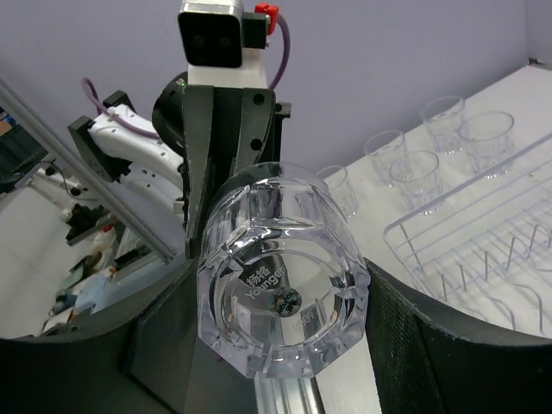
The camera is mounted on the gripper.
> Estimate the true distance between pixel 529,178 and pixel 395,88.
36.8 centimetres
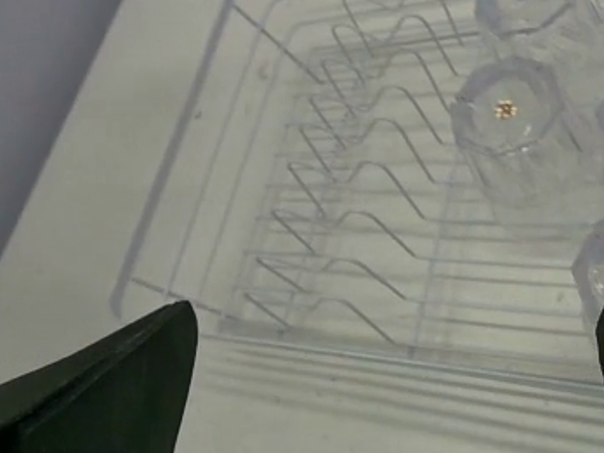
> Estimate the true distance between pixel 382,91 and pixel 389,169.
8.0 centimetres
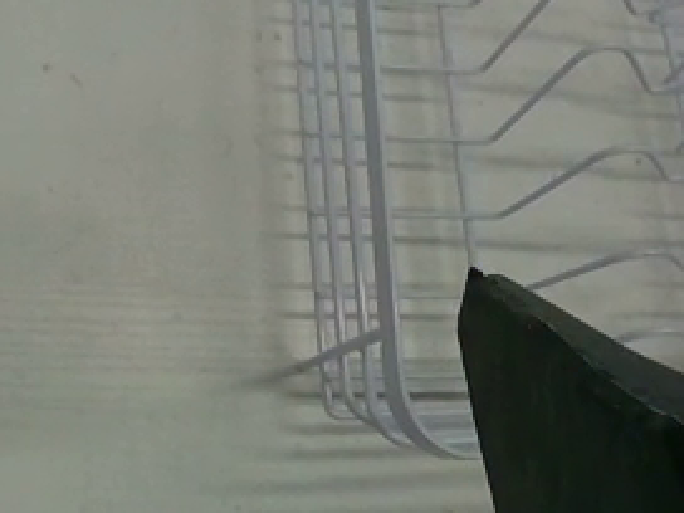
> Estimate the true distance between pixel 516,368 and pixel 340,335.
23.7 centimetres
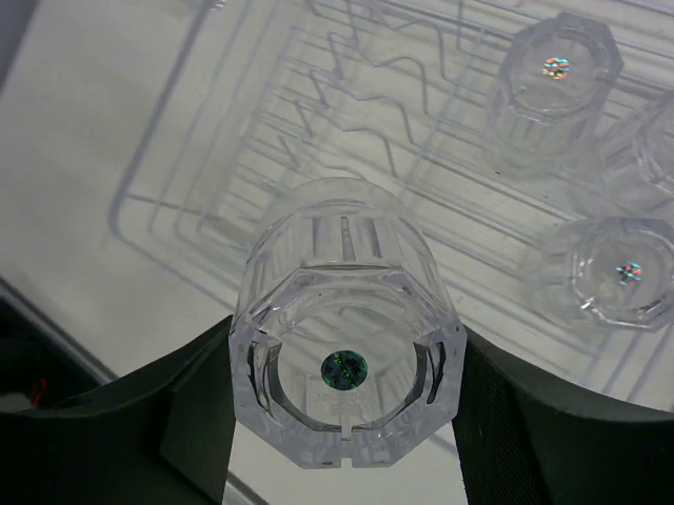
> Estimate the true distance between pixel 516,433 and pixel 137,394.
6.7 centimetres
